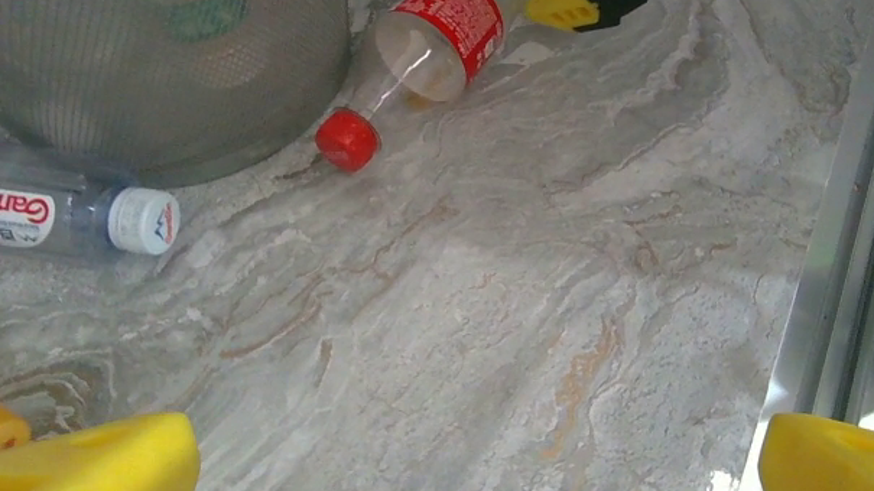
> Cropping slivers off the image's lower edge, which object is lost sooner, the bottle at (428, 45) or the white cap at (142, 214)?
a) the white cap b) the bottle
a
> Which side of the bottle at (428, 45), left or right in the camera view, faces away from the white cap at (142, 214)?
a) right b) left
a
> If the bottle at (428, 45) shifted slightly right in the frame, would the horizontal distance between the bottle at (428, 45) and the white cap at (142, 214) shrink?
a) no b) yes
a
